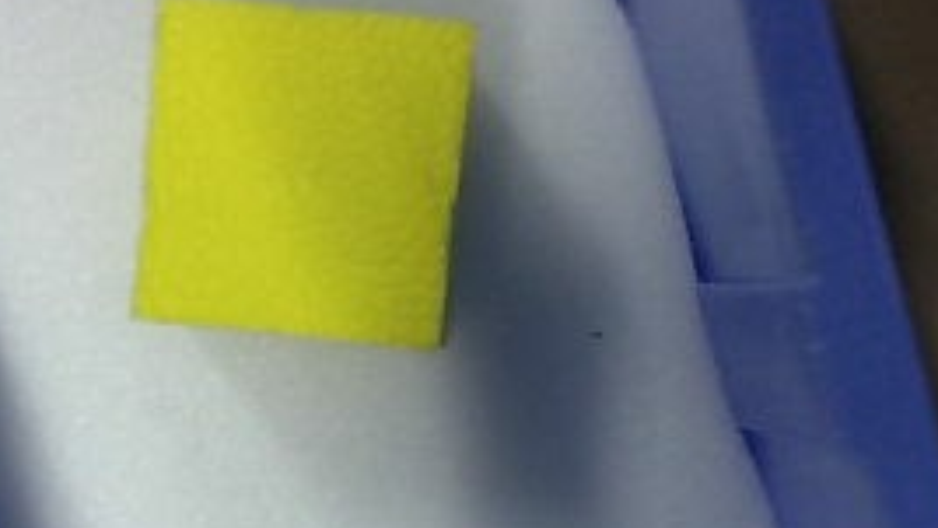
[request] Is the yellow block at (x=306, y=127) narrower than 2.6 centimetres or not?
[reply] no
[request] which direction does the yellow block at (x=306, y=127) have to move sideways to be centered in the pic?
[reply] right
